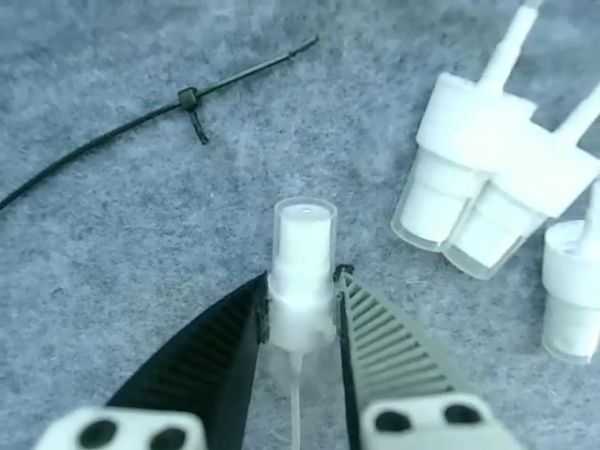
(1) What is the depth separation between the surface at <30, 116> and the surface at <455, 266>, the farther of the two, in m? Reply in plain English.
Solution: The depth gap between the surface at <30, 116> and the farther surface at <455, 266> is 0.024 meters.
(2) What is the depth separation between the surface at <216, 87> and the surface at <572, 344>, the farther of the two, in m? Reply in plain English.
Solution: The depth gap between the surface at <216, 87> and the farther surface at <572, 344> is 0.029 meters.
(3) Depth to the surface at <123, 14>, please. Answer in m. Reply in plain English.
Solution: The distance from the camera to the surface at <123, 14> is 0.090 meters.
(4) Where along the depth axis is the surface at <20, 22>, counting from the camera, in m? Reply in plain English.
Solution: From the look of it, the surface at <20, 22> is 0.090 meters from the camera.
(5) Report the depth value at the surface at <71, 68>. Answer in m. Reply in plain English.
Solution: From where the picture was taken, the surface at <71, 68> is about 0.095 meters away.
